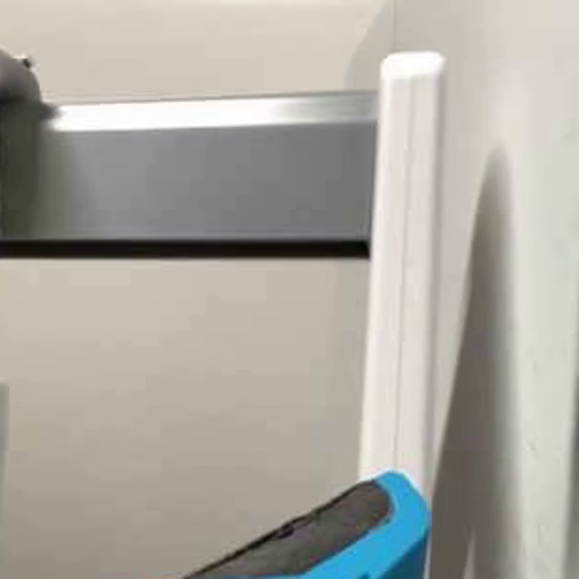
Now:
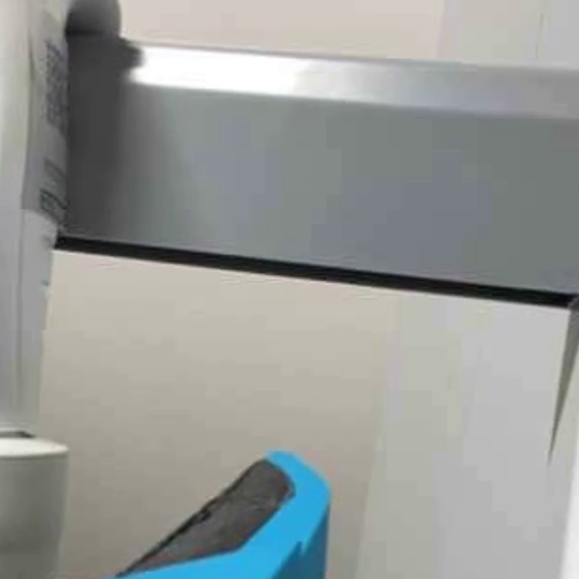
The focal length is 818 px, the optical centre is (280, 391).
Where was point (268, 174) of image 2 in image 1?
[143, 179]
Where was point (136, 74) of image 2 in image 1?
[49, 124]
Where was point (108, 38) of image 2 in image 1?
[29, 102]
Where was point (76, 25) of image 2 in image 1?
[4, 94]
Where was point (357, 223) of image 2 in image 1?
[208, 206]
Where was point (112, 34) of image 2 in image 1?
[31, 99]
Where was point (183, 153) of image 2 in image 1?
[83, 172]
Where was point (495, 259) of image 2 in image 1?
[304, 220]
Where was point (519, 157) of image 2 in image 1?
[315, 150]
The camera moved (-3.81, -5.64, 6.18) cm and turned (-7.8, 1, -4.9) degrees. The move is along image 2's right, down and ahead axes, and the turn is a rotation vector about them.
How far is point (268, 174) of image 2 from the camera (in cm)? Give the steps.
Match in image 1: (143, 179)
Lens distortion: small
Without the rotation = (143, 179) rotated by (7.8, -1, 4.9) degrees = (146, 42)
Disparity in y = 42 - 174 = -132 px
Pixels from centre = 42 - 391 = -349 px
Depth = (focal length * move down - pixels from centre * move ahead) / disparity = (818 * (-5.64) - (-349) * 6.18) / (-132) = (-4613.52 - (-2156.82)) / (-132) = -2456.7 / (-132) = 18.6 cm
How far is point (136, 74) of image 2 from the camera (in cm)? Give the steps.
Match in image 1: (49, 124)
Lens distortion: small
Without the rotation = (49, 124) rotated by (7.8, -1, 4.9) degrees = (50, -29)
Disparity in y = -29 - 74 = -103 px
Pixels from centre = -29 - 391 = -420 px
Depth = (focal length * move down - pixels from centre * move ahead) / disparity = (818 * (-5.64) - (-420) * 6.18) / (-103) = (-4613.52 - (-2595.6)) / (-103) = -2017.92 / (-103) = 19.6 cm
